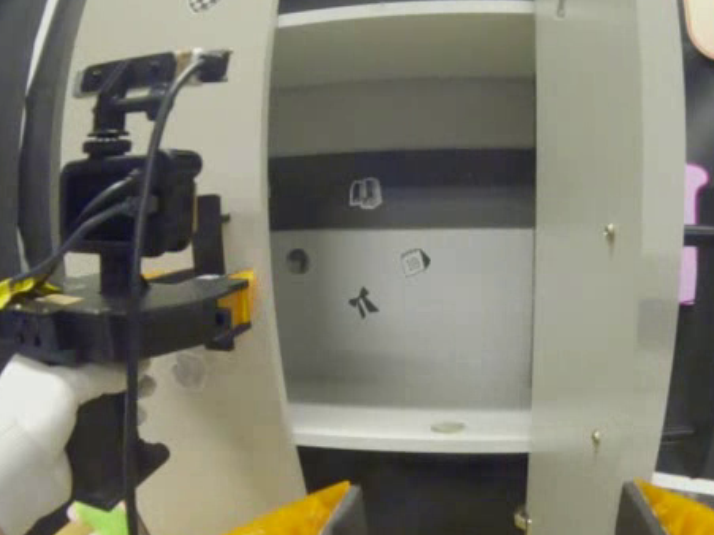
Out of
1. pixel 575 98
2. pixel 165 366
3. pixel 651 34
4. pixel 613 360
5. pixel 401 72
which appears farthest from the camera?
pixel 401 72

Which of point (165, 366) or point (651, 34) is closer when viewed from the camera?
point (651, 34)

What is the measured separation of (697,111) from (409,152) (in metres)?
0.595

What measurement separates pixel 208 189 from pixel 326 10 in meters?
0.207

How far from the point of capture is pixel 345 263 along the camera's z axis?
2.577ft

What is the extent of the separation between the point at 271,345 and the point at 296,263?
1.164 ft

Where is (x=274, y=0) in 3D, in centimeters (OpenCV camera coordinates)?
(-9.3, -27.9, 41.4)

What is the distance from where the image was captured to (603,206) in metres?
0.187

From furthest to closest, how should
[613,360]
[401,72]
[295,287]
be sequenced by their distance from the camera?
[295,287], [401,72], [613,360]

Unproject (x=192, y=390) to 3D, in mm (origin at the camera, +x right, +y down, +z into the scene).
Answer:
(-174, 136, 493)

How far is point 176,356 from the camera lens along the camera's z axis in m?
0.488

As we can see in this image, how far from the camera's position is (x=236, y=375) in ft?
1.562

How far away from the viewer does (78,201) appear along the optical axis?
0.845 ft

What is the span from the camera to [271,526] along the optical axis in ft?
0.398

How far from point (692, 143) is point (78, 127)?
3.264ft

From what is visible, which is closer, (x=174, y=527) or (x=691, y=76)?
(x=174, y=527)

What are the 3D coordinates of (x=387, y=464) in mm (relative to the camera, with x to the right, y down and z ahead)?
(35, 346, 740)

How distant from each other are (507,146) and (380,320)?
0.354m

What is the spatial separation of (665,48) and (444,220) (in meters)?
0.606

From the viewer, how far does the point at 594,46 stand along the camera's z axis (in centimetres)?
18.8

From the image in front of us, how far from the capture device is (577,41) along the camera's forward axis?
0.730 feet

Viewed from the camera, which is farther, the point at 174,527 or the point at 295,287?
the point at 295,287

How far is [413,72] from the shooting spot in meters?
0.633
